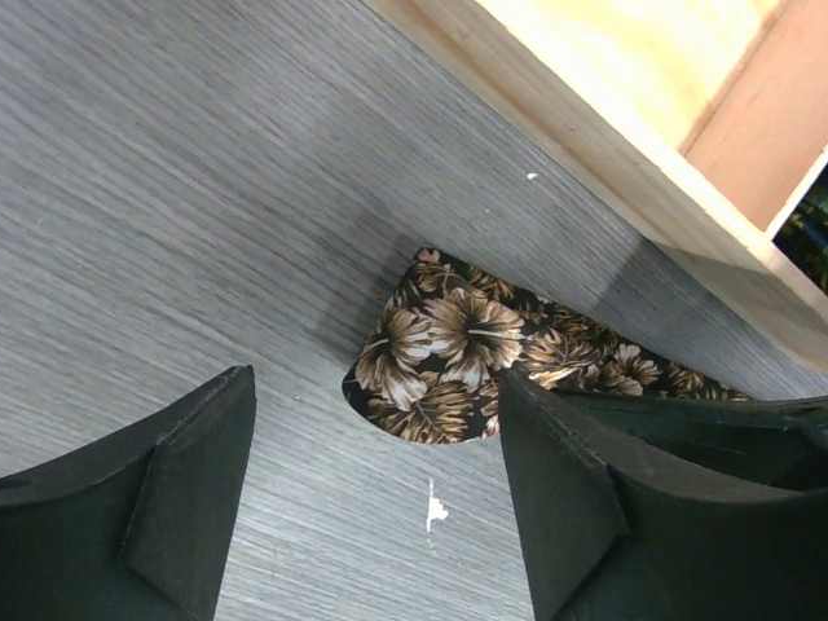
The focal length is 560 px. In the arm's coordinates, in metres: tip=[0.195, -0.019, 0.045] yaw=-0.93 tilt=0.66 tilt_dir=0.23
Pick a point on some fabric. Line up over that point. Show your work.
Fabric: pixel (466, 326)
Going straight down, the gripper lands at: (367, 371)
Error right in the image ≈ 0.028 m
Error up in the image ≈ 0.011 m
Image right, in the arm's axes = (cos(yaw), sin(yaw)) = (cos(-0.93), sin(-0.93)) = (0.598, -0.802)
Image up, in the arm's axes = (-sin(yaw), cos(yaw)) = (0.802, 0.598)
Move = error right · image right + error up · image up = 0.028 · (0.598, -0.802) + 0.011 · (0.802, 0.598) = (0.026, -0.016) m
New position = tip + move = (0.195, -0.019) + (0.026, -0.016) = (0.221, -0.035) m
Distance to move = √(0.026² + (-0.016)²) = 0.031 m
Lined up before moving (within 0.02 m)? 0.031 ≥ 0.02, so no
